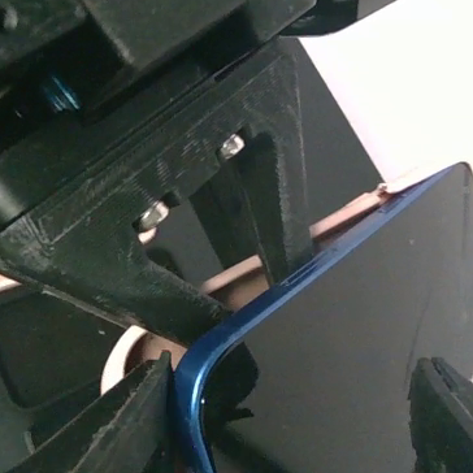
In the tool frame, the up-or-down offset from the tool line to the blue phone is 0.4 in down.
